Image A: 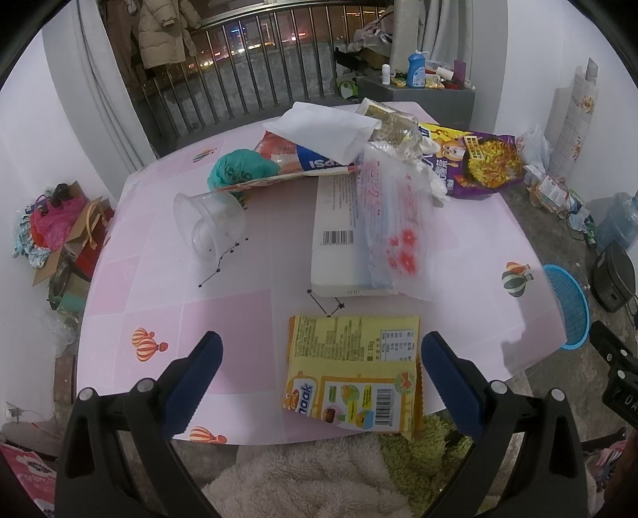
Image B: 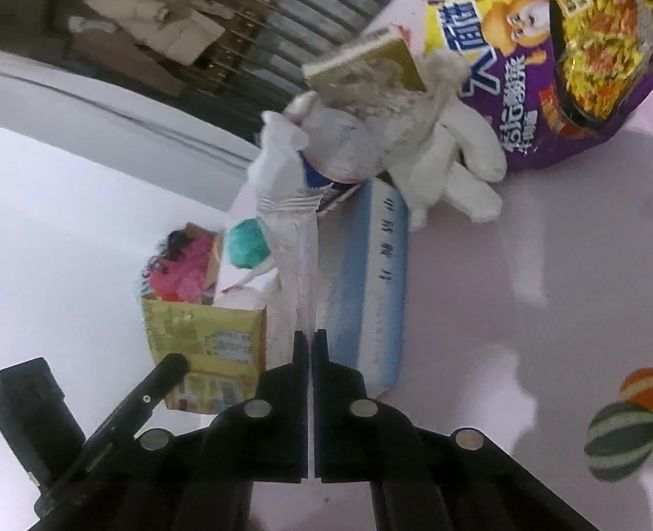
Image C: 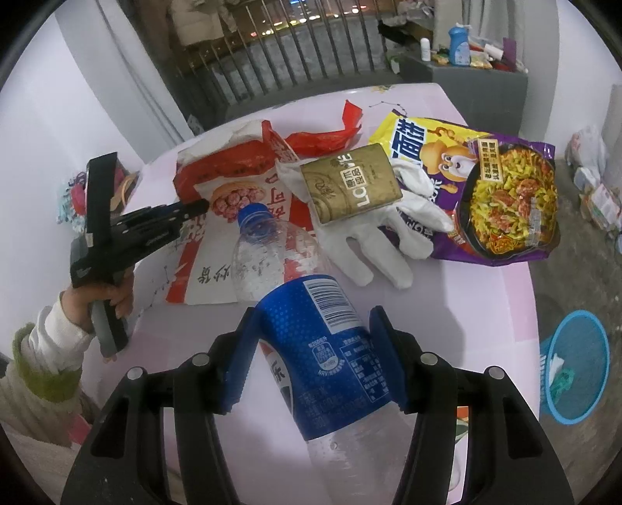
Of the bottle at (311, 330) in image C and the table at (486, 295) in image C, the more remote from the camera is the table.
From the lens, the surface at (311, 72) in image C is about 174.0 centimeters away.
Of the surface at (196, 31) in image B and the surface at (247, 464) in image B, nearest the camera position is the surface at (247, 464) in image B.
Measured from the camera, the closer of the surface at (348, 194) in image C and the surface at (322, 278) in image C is the surface at (322, 278) in image C.
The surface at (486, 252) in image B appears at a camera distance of 12.7 centimeters.
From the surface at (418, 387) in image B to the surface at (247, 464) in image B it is 9.6 centimeters.
